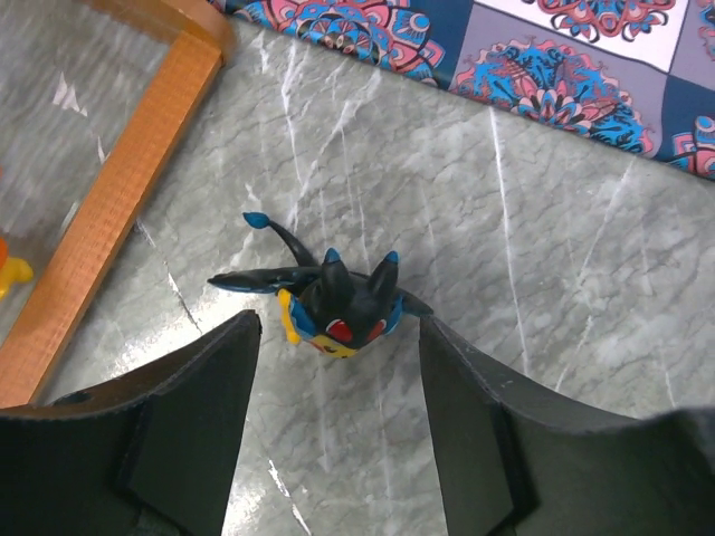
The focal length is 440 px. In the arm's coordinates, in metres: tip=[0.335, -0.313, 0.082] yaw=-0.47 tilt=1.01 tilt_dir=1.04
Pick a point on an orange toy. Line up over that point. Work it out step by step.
Orange toy: at (20, 270)
Going straight down, the gripper lands at: (337, 322)
Gap right in the image ≈ -0.130 m
Gap up in the image ≈ 0.019 m
Image right, in the arm's axes = (cos(yaw), sin(yaw)) = (cos(-0.47), sin(-0.47)) = (0.892, -0.453)
Image up, in the arm's axes = (-sin(yaw), cos(yaw)) = (0.453, 0.892)
Move = gap right · image right + gap up · image up = -0.130 · (0.892, -0.453) + 0.019 · (0.453, 0.892) = (-0.107, 0.076) m
Target = tip + move = (0.335, -0.313) + (-0.107, 0.076) = (0.228, -0.237) m
Length of the move = √((-0.107)² + 0.076²) = 0.131 m
Lined up before the move (within 0.02 m)? 0.131 ≥ 0.02, so no
